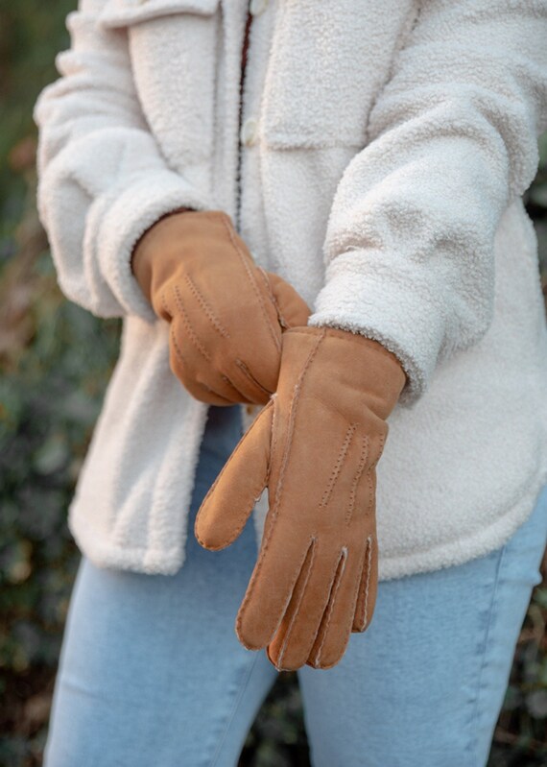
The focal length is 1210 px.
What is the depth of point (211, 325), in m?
0.904
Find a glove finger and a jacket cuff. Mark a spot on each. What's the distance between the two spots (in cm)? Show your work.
Glove finger: pixel (236, 487), depth ≈ 83.3 cm
Jacket cuff: pixel (385, 312), depth ≈ 84.3 cm
Gap across the image ≈ 16.0 cm
Depth gap = 84.3 - 83.3 = 1.0 cm
Distance = sqrt(gap across the image^2 + depth gap^2) = sqrt(16.0^2 + 1.0^2) = 16.0 cm
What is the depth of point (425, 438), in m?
0.965
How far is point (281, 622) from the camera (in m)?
0.854
